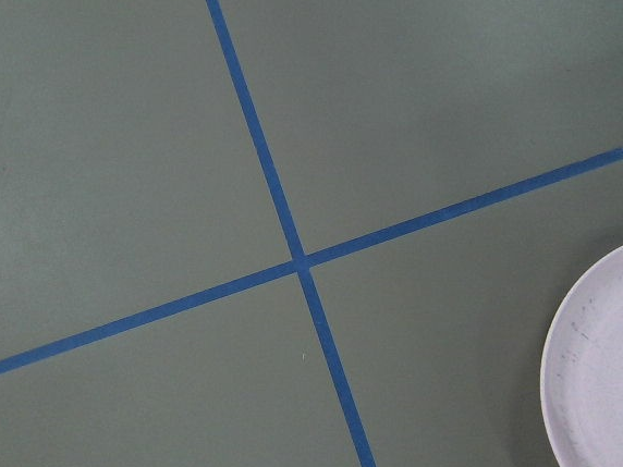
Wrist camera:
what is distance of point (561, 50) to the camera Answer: Approximately 41.2 centimeters
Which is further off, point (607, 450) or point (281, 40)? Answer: Point (281, 40)
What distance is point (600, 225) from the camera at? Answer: Approximately 37.9 centimeters
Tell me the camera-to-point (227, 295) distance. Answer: Approximately 39.0 centimeters
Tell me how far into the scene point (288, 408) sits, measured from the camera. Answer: Approximately 36.8 centimeters
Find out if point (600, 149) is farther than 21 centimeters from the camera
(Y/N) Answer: Y
